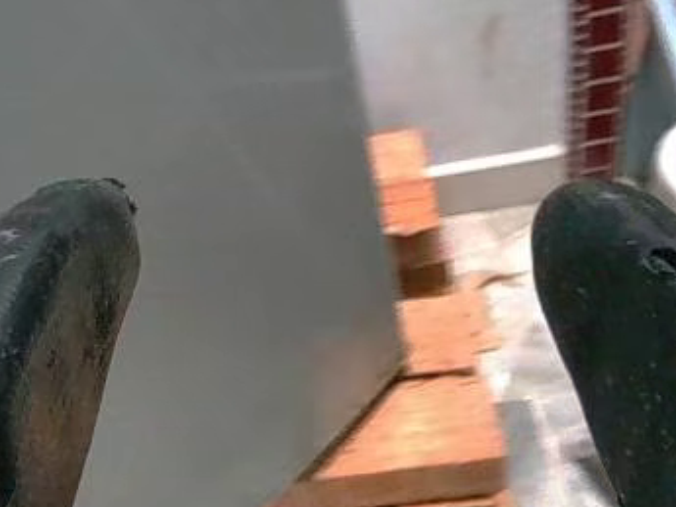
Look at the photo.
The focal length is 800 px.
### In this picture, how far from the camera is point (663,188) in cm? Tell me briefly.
Point (663,188) appears at a camera distance of 60.7 cm.

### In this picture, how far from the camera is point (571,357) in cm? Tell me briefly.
The depth of point (571,357) is 9.7 cm.

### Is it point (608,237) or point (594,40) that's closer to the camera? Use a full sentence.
When point (608,237) and point (594,40) are compared by distance to the camera, the closer is point (608,237).

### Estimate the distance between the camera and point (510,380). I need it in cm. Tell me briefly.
The camera sees point (510,380) at a depth of 102.2 cm.

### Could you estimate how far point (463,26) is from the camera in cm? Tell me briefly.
The depth at point (463,26) is 101.5 cm.

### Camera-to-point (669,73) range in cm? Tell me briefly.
The photo places point (669,73) at a depth of 96.7 cm.

